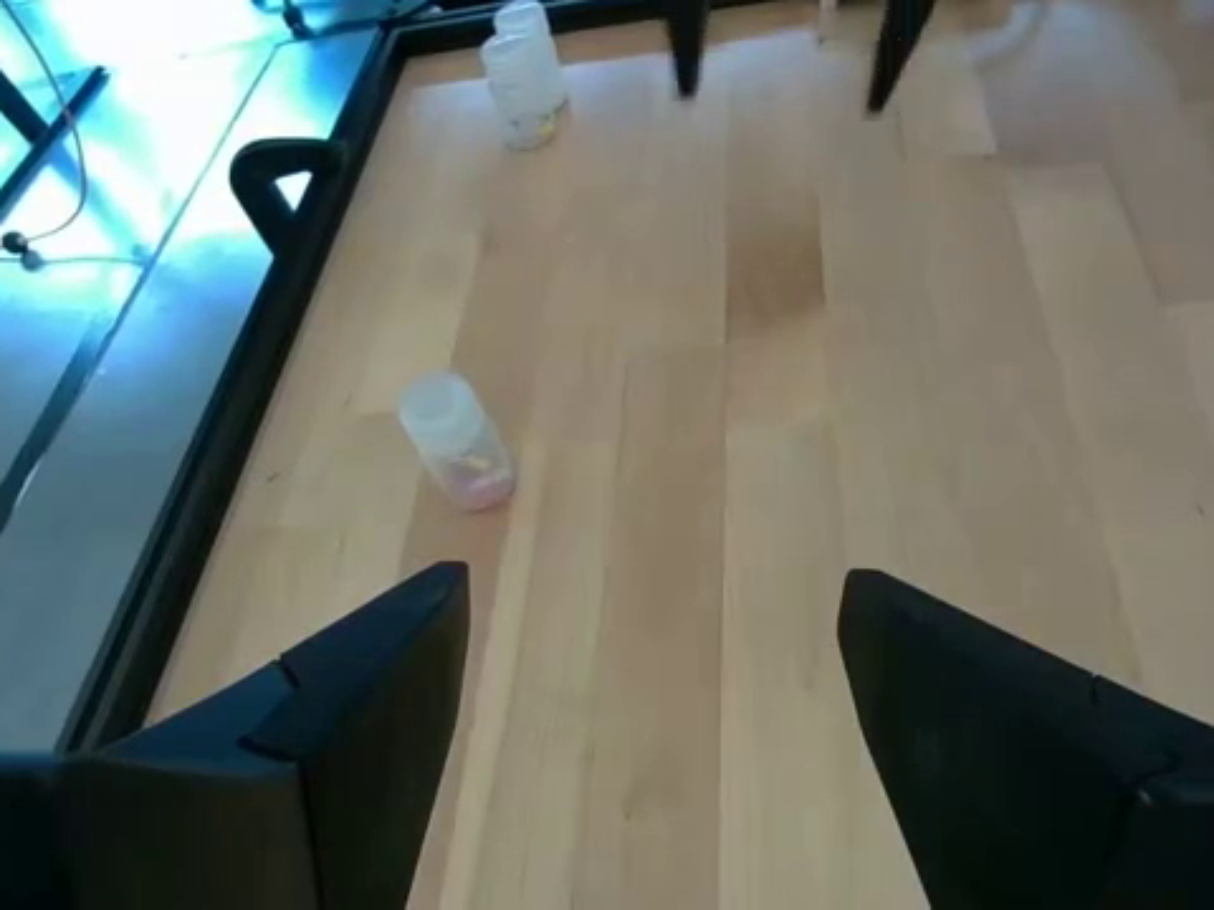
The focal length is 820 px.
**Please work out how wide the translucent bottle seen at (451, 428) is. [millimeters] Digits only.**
32

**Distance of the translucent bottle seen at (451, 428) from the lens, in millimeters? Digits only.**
328

